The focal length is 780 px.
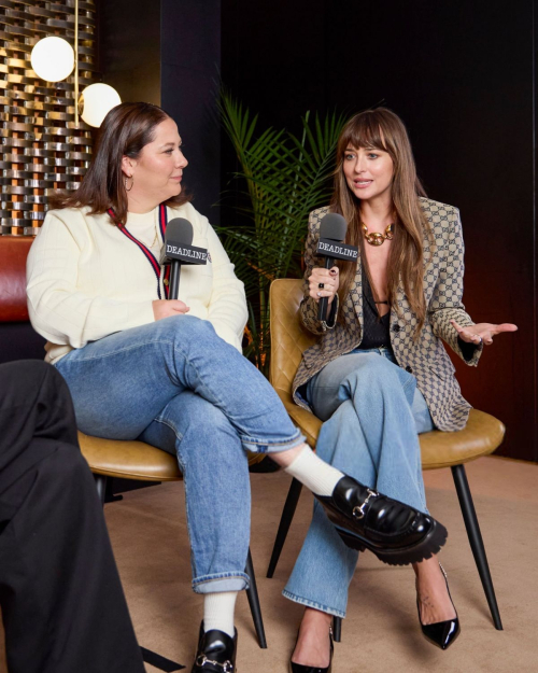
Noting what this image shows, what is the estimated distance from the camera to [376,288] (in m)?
2.09

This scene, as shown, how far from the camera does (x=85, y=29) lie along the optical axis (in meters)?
3.99

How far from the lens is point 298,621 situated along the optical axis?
183cm

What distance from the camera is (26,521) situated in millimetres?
1068

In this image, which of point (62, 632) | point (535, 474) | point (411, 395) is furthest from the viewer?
point (535, 474)

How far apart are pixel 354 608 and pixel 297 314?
2.57 ft

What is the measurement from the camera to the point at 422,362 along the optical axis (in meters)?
1.98

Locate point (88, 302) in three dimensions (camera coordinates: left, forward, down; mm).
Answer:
(410, 1774, -78)

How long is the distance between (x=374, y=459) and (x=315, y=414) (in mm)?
320

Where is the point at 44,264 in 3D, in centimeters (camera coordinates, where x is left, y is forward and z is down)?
(53, 183, -17)

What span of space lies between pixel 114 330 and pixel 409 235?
0.82 m

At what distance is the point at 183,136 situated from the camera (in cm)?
333

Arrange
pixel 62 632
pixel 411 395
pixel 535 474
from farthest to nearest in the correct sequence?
pixel 535 474
pixel 411 395
pixel 62 632

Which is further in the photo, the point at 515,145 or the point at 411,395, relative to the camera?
the point at 515,145

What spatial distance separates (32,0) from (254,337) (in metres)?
2.16

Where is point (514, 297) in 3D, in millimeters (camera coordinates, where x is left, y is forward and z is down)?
(-1148, 3639, -181)

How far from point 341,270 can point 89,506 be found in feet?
3.74

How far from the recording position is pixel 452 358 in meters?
3.94

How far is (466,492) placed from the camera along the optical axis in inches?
72.9

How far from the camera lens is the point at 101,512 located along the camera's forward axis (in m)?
1.13

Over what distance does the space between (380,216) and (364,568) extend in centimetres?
99

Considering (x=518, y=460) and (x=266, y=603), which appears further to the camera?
(x=518, y=460)
